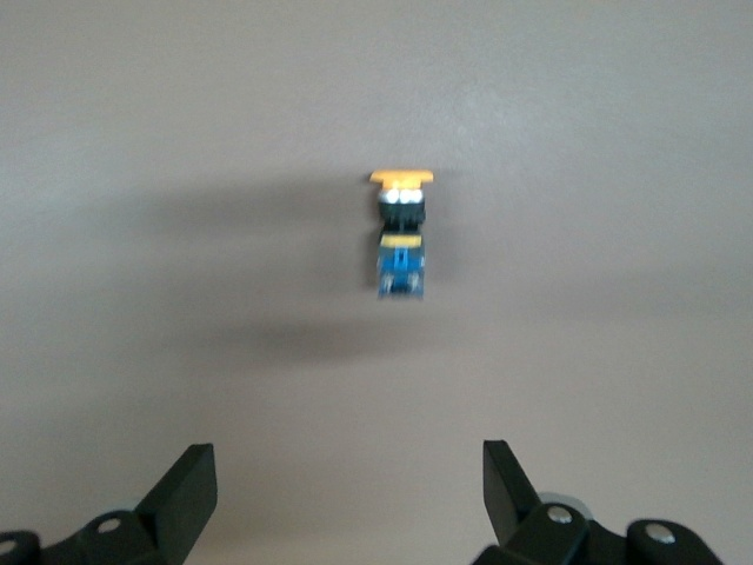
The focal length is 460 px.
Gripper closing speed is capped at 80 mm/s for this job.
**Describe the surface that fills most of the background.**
It is a plain, smooth grey surface with soft, blurry shadows across it.

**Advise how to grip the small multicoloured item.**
Gently, by its narrow sides.

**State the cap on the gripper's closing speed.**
80 mm/s

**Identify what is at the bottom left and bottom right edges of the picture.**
They are the black fingers of a gripper.

**Robot, how far are your fingertips from the point at pixel <400, 234> (millimetres)? Roughly is fine.**
155 millimeters

